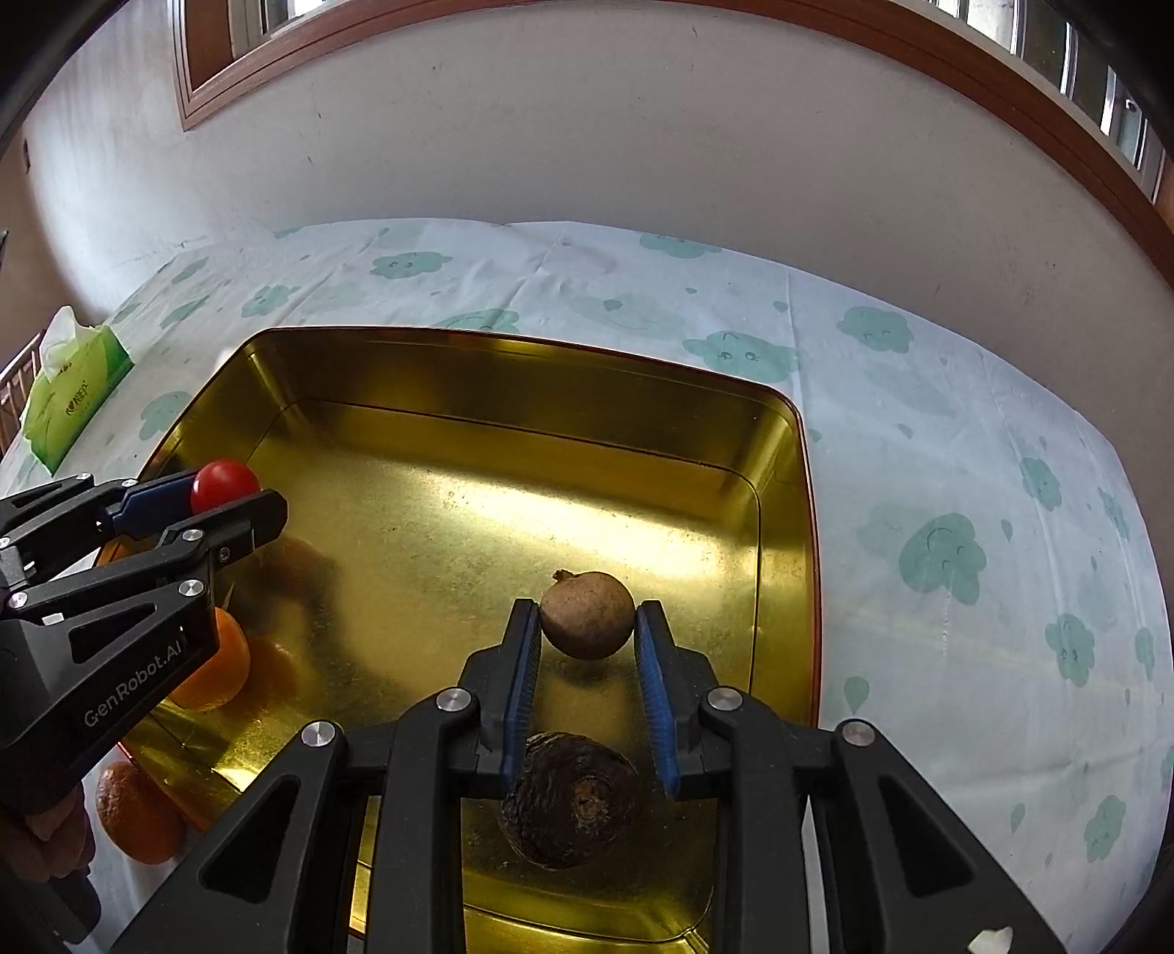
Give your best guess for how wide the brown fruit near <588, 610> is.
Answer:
1.0 inches
